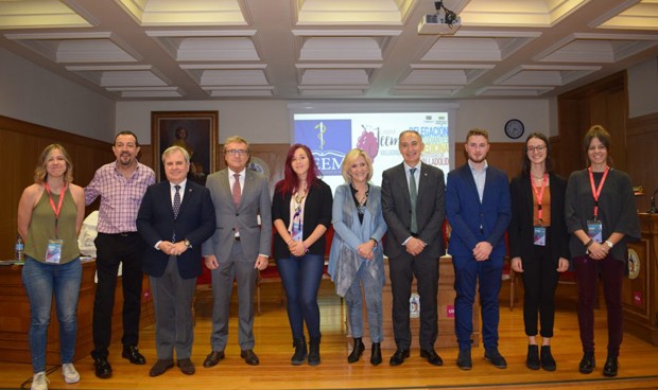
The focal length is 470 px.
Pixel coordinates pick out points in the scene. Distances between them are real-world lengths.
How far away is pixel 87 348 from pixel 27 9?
11.7 feet

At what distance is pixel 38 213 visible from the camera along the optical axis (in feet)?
9.80

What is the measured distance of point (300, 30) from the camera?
5.11 m

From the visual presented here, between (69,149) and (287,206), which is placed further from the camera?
(69,149)

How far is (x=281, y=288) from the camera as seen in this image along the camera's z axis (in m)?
5.87

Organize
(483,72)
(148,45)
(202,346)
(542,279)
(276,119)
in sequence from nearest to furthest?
(542,279)
(202,346)
(148,45)
(483,72)
(276,119)

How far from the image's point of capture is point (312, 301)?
3336mm

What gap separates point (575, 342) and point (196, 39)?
5.33 m

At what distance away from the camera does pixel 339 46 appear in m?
6.10

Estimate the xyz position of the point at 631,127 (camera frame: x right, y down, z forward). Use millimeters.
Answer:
(4449, -990, 6930)

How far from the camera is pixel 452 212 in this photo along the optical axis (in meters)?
3.25

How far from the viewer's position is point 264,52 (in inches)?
232

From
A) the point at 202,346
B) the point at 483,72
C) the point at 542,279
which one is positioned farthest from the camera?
the point at 483,72

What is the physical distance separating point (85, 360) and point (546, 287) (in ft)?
11.2

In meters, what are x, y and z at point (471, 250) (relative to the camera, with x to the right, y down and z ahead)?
(0.96, 0.38, 3.19)

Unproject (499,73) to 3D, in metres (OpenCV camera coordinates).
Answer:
(2.56, -1.82, 7.09)

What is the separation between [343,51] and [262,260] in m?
3.68

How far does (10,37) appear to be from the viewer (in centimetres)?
521

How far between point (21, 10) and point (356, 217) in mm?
4258

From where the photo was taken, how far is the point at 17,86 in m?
5.98

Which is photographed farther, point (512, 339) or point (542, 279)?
point (512, 339)

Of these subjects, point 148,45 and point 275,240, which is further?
point 148,45

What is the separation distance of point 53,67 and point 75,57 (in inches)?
24.9
